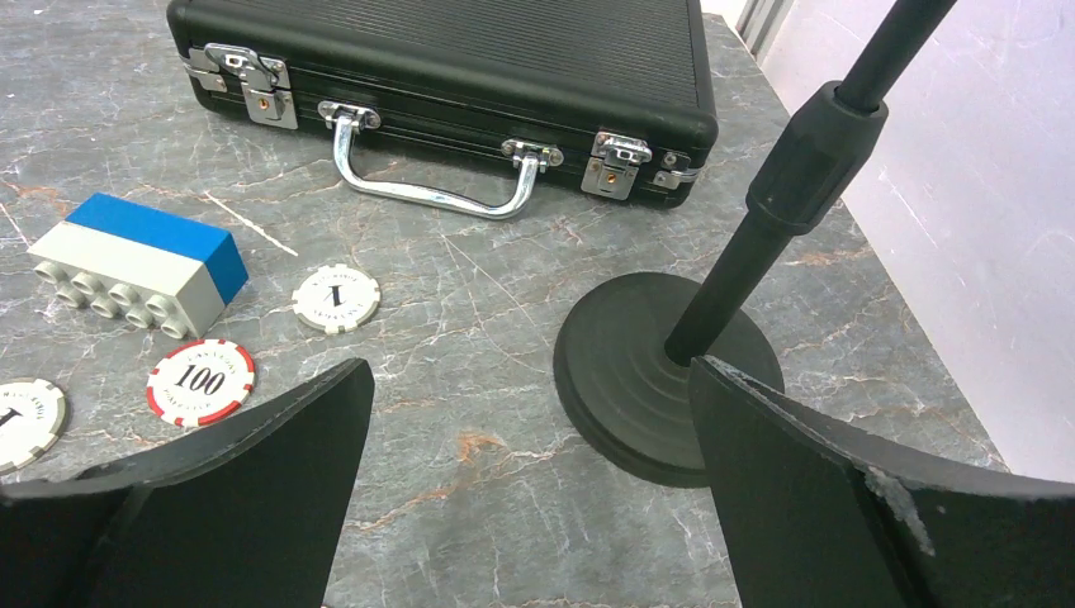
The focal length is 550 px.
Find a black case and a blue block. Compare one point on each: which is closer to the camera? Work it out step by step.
Black case: pixel (550, 72), depth ~ 29.6 cm
Blue block: pixel (105, 214), depth ~ 23.2 cm
Depths: 23.2 < 29.6
Closer to the camera: blue block
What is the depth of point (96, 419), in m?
0.211
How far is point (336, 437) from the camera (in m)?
0.122
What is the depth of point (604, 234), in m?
0.318
